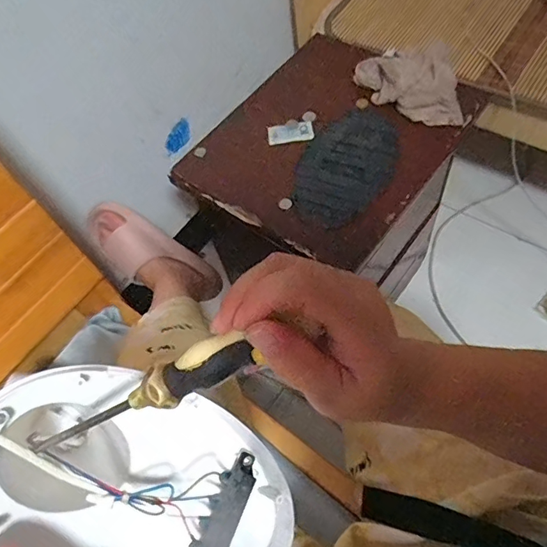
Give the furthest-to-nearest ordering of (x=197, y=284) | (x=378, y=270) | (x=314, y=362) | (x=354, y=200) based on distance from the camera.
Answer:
(x=378, y=270) → (x=197, y=284) → (x=354, y=200) → (x=314, y=362)

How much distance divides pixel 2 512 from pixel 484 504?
374mm

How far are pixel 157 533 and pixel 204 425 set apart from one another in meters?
0.09

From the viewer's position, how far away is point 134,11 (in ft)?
2.50

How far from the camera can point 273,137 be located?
2.350ft

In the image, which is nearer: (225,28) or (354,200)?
(354,200)

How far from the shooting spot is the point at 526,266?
1.08 metres

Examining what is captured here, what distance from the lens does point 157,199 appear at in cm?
99.8

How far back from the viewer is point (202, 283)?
798 mm

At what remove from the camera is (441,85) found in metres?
0.65

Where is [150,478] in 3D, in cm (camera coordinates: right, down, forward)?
(-9.2, 15.3, 35.5)

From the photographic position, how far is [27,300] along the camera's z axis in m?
0.59

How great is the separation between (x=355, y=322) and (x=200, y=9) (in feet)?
2.87

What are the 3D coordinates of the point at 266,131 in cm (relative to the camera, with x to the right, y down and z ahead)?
(-1.1, -21.5, 72.2)

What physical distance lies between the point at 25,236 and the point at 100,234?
20.6cm

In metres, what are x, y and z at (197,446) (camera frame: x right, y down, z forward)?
(-0.061, 0.138, 0.379)

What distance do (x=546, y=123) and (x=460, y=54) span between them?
0.753 feet

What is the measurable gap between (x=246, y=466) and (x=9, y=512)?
0.539 feet

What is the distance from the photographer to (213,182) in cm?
68.9

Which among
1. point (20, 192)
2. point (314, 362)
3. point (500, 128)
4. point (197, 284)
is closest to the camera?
point (314, 362)

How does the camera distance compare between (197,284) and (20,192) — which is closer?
(20,192)

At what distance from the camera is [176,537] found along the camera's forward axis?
1.199ft
